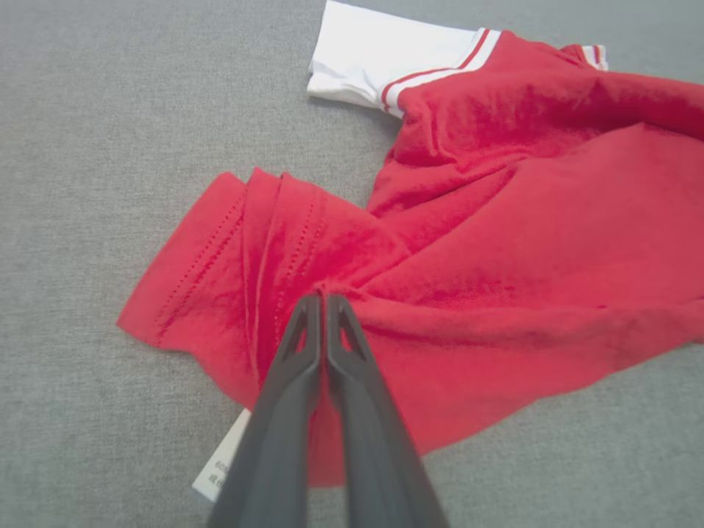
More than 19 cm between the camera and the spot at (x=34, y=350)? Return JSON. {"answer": false}
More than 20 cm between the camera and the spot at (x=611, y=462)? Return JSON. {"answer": false}
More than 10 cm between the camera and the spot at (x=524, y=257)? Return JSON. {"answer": true}
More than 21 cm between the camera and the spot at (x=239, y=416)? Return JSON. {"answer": false}
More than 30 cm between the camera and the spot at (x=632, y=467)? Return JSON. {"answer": false}
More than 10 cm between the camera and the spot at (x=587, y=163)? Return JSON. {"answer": true}
